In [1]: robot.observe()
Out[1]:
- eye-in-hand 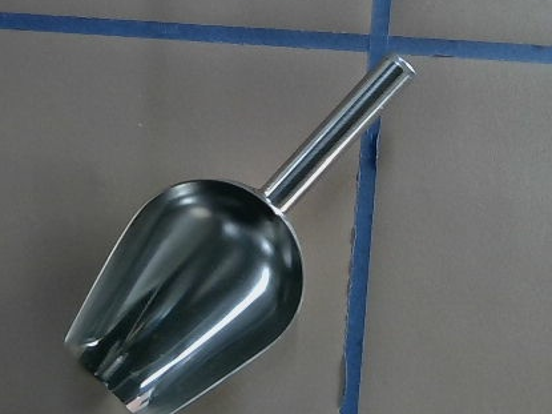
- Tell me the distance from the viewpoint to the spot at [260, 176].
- 35.8cm.
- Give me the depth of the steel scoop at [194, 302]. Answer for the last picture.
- 33.0cm.
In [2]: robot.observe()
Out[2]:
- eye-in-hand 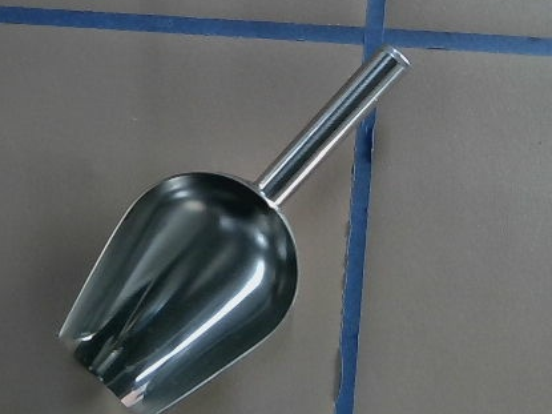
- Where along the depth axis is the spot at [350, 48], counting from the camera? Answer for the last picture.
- 35.4cm.
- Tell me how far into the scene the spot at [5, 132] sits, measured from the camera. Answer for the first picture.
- 35.7cm.
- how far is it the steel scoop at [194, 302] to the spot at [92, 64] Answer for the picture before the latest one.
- 15.3cm.
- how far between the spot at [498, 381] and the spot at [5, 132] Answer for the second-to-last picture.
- 32.0cm.
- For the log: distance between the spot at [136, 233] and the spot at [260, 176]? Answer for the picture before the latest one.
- 8.0cm.
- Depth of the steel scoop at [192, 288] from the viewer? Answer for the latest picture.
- 32.8cm.
